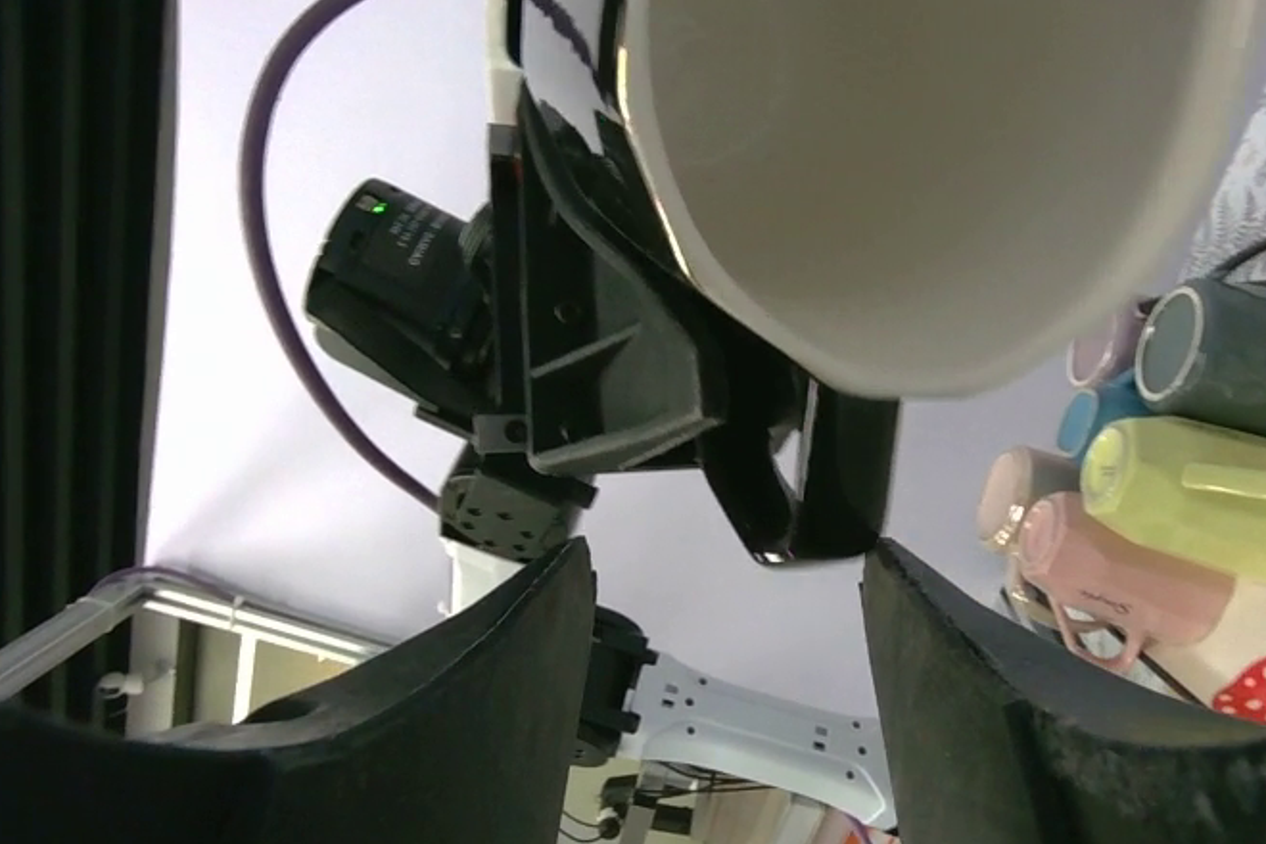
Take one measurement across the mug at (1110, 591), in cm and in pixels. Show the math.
Actual span ≈ 12.4 cm
Opposite edges: (1020, 542), (1198, 640)
Apparent span = √((1198 - 1020)² + (640 - 542)²) = 203 px
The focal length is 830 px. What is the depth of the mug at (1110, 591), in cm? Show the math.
Depth = focal length × actual span / apparent span = 830 × 12.4 / 203 = 50.7 cm
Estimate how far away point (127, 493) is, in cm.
222.8
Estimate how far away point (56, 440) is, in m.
2.063
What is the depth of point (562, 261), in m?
0.206
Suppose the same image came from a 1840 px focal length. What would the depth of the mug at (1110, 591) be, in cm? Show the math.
Depth = focal length × actual span / apparent span = 1840 × 12.4 / 203 = 112.4 cm
